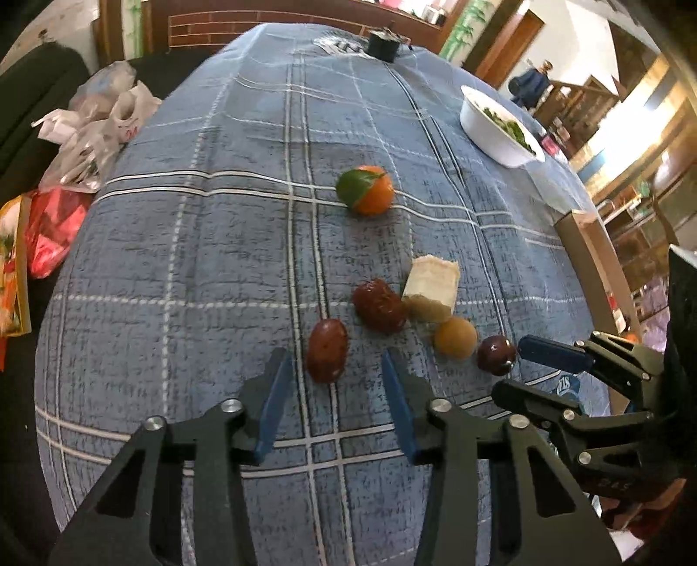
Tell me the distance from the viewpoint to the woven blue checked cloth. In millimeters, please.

139 mm

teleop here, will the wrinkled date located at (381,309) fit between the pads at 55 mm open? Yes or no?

Yes

